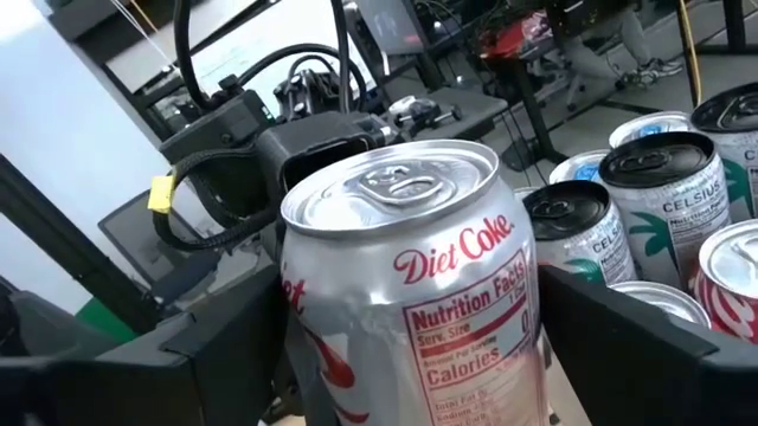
(1) Starting your eye at the red Coca-Cola can @ (725, 282) in the image and moving it to the silver can @ (409, 249), does your gaze move right or left?
A. left
B. right
Solution: A. left
(2) Does the red Coca-Cola can @ (725, 282) sit sideways between the silver can @ (409, 249) and the image's right edge?
A. yes
B. no
Solution: A. yes
(3) Which of the red Coca-Cola can @ (725, 282) or the silver can @ (409, 249) could the wrist camera touch with a longer straight move?
A. the red Coca-Cola can
B. the silver can
Solution: A. the red Coca-Cola can
